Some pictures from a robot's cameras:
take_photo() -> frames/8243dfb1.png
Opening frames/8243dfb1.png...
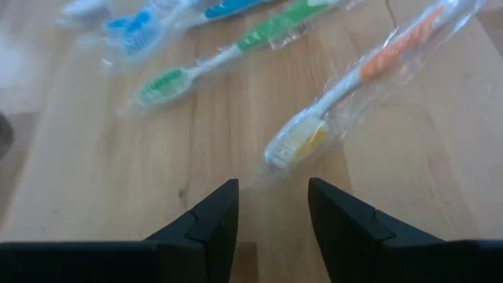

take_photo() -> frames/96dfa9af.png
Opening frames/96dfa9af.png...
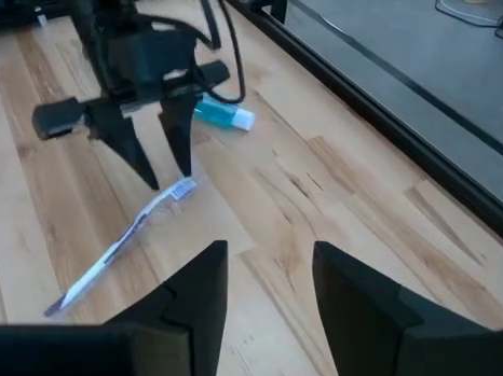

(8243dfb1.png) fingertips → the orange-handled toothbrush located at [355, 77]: 0.076 m.
